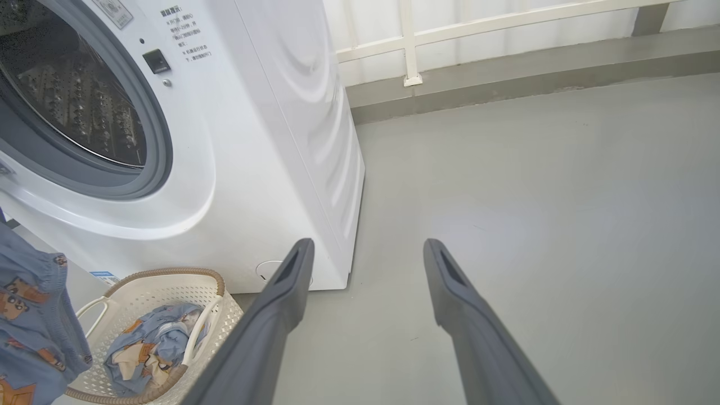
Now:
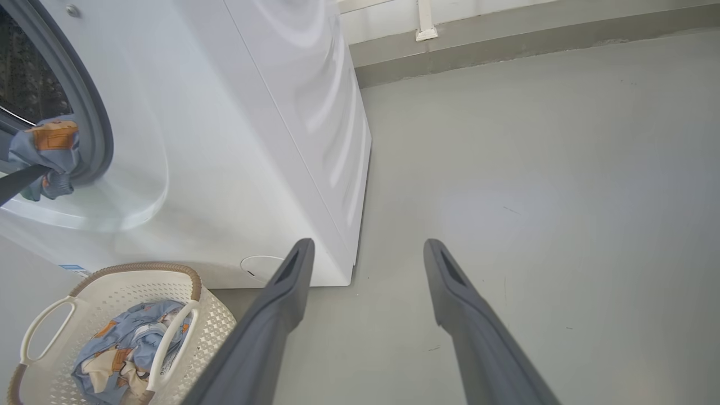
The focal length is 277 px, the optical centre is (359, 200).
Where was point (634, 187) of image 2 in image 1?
[577, 209]
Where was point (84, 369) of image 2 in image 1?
[114, 359]
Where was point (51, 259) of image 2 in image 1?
[85, 266]
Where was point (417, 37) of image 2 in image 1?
[405, 83]
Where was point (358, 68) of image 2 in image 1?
[353, 108]
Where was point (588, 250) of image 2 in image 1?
[538, 259]
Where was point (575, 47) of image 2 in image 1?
[538, 93]
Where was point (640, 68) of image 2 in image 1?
[591, 112]
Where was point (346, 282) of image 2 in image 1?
[343, 286]
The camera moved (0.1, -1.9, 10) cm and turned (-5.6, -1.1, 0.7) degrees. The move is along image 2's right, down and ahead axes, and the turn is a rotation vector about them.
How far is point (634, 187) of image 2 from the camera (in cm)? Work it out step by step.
In image 1: (577, 209)
Lens distortion: too large to triangulate
Depth by eye ≈ 43.4 cm
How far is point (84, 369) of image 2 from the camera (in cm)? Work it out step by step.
In image 1: (114, 359)
Lens distortion: too large to triangulate
Depth by eye ≈ 38.7 cm
